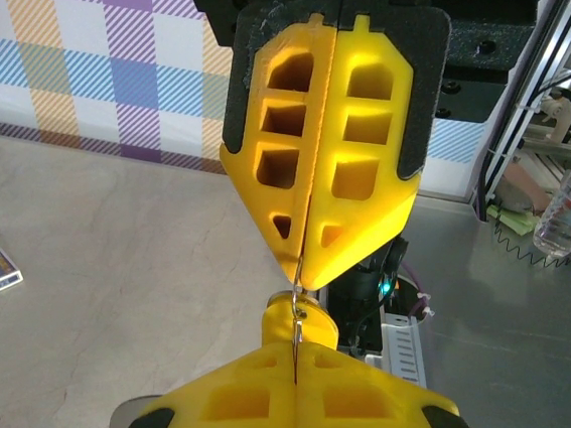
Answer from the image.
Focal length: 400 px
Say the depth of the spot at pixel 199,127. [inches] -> 31.3 inches
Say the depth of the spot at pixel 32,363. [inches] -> 16.3 inches
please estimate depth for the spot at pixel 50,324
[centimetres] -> 45.2 centimetres
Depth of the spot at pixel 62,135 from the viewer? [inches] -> 33.3 inches
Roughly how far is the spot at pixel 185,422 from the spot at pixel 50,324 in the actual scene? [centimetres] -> 47.6 centimetres
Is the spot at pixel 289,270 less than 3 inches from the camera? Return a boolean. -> False
